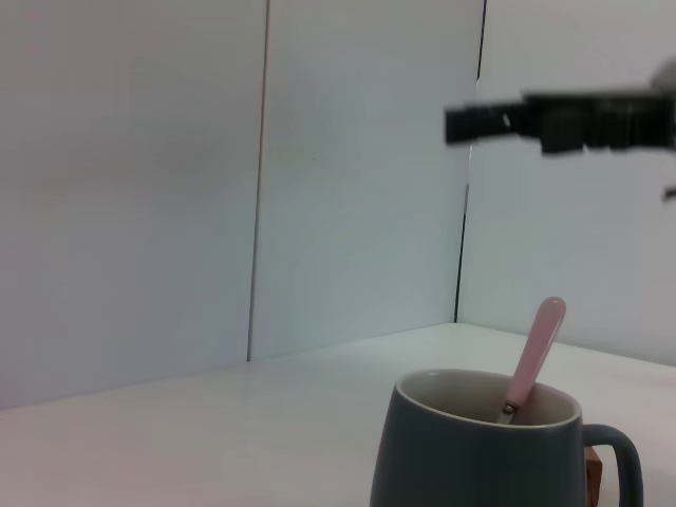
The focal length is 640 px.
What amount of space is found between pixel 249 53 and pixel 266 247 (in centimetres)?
18.0

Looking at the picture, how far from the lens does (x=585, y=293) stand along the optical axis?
814 millimetres

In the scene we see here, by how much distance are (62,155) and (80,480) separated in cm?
22.6

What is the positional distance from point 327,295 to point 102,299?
265 millimetres

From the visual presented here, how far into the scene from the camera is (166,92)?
0.52m

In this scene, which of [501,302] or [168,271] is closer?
[168,271]

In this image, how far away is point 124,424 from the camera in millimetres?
457

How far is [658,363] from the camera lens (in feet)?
2.51

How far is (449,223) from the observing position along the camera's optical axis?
2.850 feet

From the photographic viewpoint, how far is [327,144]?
0.67 meters

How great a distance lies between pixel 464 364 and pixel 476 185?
0.994 feet

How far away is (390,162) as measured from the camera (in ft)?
2.46

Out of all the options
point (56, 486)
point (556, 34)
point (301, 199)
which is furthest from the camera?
point (556, 34)

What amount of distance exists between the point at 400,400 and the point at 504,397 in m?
0.06

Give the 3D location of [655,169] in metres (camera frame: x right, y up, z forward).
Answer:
(0.377, 0.101, 0.756)

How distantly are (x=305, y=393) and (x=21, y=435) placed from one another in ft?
0.72

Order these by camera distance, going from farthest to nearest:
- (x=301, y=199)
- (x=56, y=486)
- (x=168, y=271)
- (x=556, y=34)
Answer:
(x=556, y=34) → (x=301, y=199) → (x=168, y=271) → (x=56, y=486)

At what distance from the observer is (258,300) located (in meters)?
0.63

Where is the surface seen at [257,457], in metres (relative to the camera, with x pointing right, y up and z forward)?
(-0.047, -0.130, 0.415)

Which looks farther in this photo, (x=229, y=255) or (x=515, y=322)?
(x=515, y=322)

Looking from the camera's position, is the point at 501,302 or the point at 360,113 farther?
the point at 501,302

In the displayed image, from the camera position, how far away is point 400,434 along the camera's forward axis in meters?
0.26

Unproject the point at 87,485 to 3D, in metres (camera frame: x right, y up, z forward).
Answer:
(-0.137, -0.129, 0.365)
